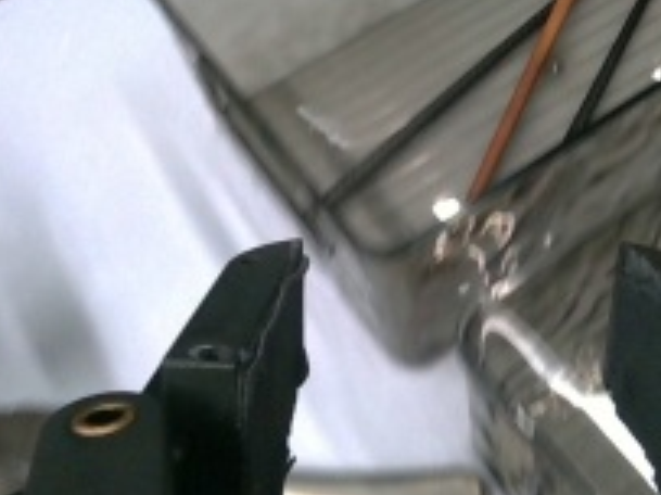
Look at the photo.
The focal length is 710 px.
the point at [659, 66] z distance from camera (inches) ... 11.1
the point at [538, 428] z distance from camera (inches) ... 5.6
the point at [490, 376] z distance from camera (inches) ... 6.0
